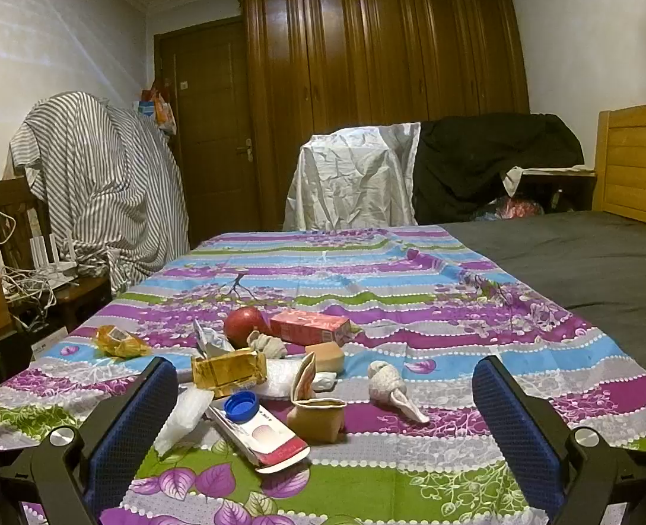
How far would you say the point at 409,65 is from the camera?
6.755ft

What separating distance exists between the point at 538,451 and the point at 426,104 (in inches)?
93.77

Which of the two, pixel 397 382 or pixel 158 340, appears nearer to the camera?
pixel 397 382

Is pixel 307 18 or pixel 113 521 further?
pixel 307 18

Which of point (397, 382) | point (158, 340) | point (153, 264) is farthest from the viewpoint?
point (153, 264)

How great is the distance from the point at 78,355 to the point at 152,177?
69.41 inches

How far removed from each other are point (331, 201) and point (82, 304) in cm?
123.0

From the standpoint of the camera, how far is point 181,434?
0.997 ft

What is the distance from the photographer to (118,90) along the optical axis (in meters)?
2.155

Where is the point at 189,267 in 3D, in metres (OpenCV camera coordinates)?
(-0.400, 0.015, 1.047)

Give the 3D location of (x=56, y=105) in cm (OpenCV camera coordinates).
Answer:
(-128.6, -74.7, 129.0)

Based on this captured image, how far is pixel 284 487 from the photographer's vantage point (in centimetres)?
26.3

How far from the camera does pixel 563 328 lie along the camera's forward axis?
1.605 ft

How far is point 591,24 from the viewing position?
3.932 ft

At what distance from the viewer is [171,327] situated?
0.624 metres

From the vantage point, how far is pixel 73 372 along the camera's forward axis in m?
0.443

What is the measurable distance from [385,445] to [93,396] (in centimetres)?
34.2

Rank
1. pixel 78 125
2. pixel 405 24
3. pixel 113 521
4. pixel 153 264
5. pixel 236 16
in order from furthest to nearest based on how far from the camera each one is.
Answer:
pixel 236 16, pixel 405 24, pixel 153 264, pixel 78 125, pixel 113 521

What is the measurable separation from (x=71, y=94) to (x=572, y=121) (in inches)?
106.34

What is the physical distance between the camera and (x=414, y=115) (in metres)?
2.135

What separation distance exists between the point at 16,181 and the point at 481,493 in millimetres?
1916

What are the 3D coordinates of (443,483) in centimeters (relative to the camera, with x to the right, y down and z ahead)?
(10.0, 18.6, 25.4)

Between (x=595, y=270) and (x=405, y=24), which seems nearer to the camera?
(x=595, y=270)
